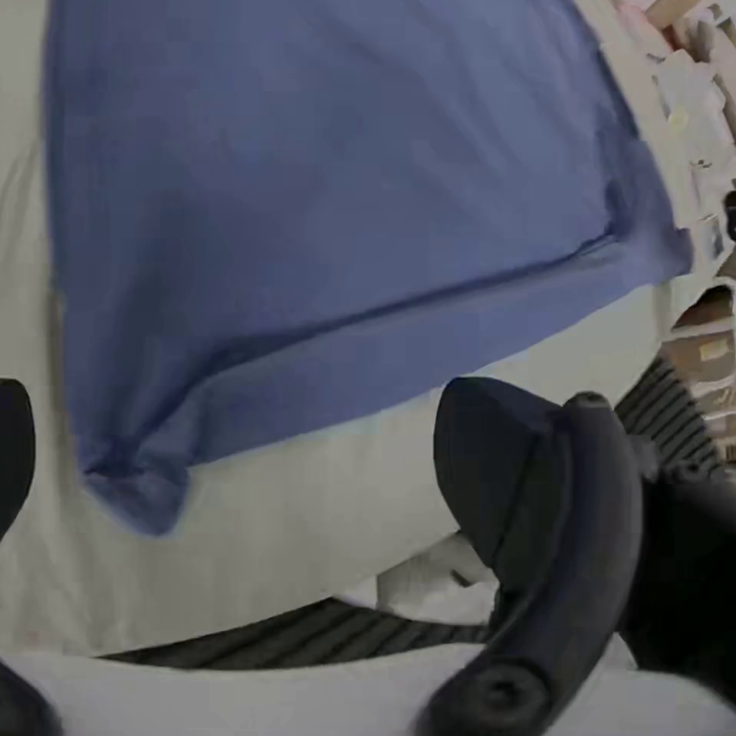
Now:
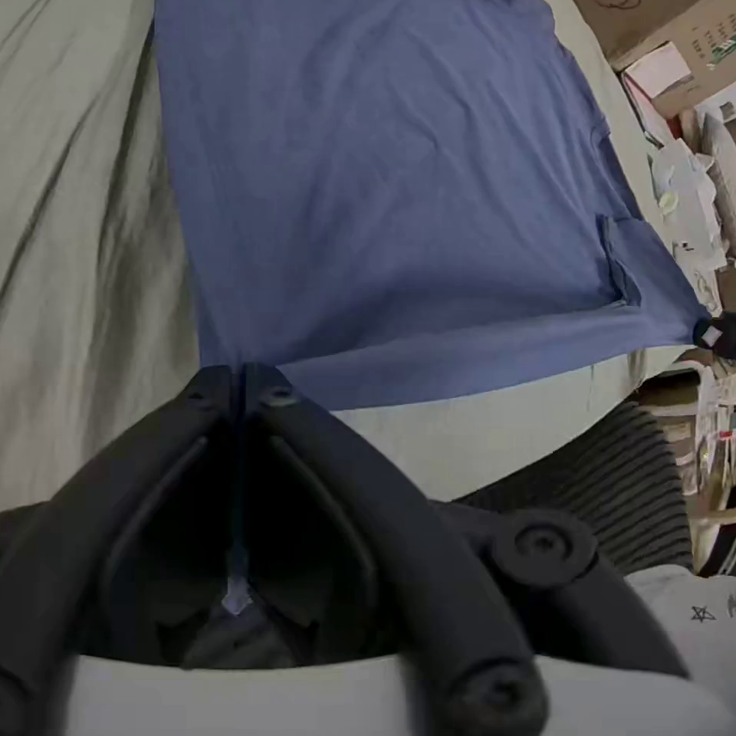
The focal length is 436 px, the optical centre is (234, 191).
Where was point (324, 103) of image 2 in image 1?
[296, 80]
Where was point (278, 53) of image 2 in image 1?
[233, 32]
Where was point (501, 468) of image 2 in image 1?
hidden
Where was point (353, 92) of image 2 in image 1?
[327, 60]
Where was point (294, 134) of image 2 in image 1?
[266, 124]
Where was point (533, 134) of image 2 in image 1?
[535, 69]
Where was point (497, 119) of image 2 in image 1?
[494, 60]
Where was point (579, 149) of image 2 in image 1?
[584, 76]
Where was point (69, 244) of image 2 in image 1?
[26, 306]
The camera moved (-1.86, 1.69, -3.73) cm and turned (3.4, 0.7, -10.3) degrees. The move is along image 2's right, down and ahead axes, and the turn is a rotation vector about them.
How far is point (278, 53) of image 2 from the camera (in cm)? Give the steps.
In image 1: (233, 32)
Lens distortion: too large to triangulate
Depth: about 29.0 cm
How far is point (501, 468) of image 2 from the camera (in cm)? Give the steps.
In image 1: hidden, so can't triangulate
Depth: about 24.4 cm
